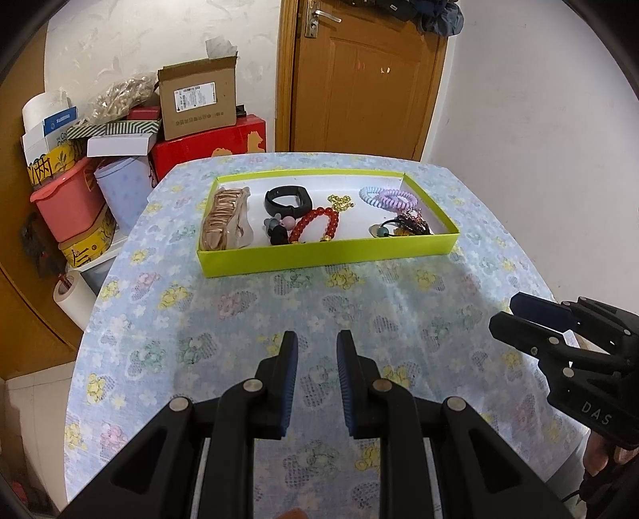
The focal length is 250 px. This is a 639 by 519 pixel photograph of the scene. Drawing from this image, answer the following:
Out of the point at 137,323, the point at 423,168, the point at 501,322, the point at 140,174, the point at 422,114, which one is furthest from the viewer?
the point at 422,114

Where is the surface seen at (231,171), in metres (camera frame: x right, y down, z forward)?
(-0.143, -0.174, 0.374)

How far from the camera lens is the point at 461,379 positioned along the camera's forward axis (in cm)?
16.5

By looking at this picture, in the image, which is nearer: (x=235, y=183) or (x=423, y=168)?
(x=235, y=183)

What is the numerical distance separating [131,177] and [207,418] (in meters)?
0.76

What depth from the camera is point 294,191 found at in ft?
1.03

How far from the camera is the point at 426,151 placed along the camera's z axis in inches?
50.97

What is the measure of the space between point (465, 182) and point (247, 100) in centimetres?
121.4

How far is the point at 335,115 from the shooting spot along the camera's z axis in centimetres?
91.4

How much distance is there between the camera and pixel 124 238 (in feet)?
2.06

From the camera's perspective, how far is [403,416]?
0.202 feet

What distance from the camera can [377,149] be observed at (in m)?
1.15

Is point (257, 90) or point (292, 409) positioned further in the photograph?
point (257, 90)

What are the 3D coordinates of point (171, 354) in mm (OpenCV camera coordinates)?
(-114, 63, 163)

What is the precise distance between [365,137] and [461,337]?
1.15 meters

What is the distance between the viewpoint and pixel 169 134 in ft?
1.89

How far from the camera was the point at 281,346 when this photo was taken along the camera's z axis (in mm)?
105

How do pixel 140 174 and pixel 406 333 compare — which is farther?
pixel 140 174

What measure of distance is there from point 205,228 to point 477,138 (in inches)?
55.99

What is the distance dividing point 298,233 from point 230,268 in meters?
0.08

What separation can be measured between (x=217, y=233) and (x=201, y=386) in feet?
0.41

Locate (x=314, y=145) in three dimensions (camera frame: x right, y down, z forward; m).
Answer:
(-0.005, -0.574, 0.990)

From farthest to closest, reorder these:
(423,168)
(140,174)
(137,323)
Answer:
(140,174) > (423,168) > (137,323)
